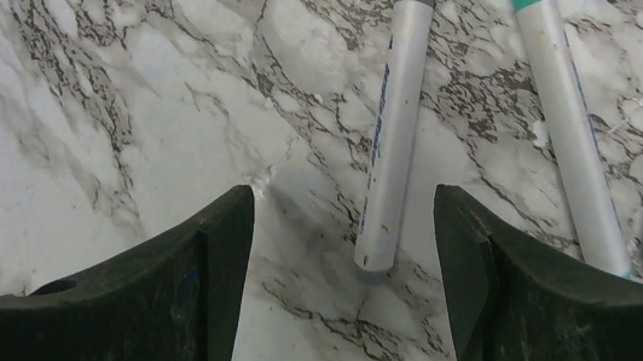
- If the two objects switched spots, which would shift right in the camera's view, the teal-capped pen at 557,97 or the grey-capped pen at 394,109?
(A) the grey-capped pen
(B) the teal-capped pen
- (A) the grey-capped pen
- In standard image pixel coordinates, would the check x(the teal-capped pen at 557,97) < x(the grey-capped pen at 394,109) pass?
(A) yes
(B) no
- (B) no
